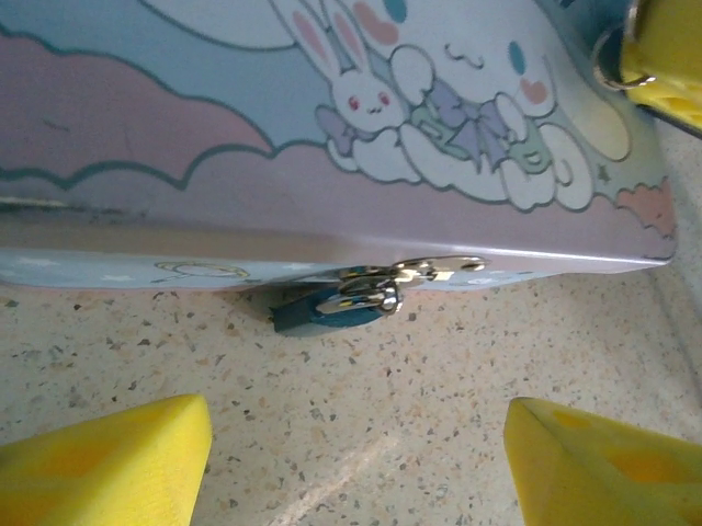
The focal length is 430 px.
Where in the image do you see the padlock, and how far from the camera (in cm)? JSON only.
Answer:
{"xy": [327, 309], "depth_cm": 11.1}

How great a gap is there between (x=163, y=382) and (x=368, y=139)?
0.086m

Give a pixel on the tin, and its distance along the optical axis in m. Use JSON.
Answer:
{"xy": [275, 132], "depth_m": 0.059}

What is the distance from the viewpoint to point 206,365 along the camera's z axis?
11.9 centimetres

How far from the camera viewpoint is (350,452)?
0.136 metres

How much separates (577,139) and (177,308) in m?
0.113

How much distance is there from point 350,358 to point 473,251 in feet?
0.253

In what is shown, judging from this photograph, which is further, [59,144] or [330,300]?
[330,300]

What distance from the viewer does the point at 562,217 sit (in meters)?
0.094

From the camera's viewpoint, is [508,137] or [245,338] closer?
[508,137]

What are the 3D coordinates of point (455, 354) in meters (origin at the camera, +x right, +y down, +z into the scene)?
(0.041, 0.036, 0.168)

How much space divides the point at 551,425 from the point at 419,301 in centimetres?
9.0

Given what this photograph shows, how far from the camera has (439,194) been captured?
0.074m

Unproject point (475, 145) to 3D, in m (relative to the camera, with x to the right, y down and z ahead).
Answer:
(0.024, -0.023, 0.082)

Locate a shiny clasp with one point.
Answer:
[421,267]

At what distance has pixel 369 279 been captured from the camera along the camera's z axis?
3.90 inches

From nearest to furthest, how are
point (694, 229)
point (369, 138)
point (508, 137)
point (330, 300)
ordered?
point (369, 138) → point (508, 137) → point (330, 300) → point (694, 229)

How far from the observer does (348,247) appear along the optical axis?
0.218 feet

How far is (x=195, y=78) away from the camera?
0.178 feet

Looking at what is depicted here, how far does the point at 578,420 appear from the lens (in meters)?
0.078
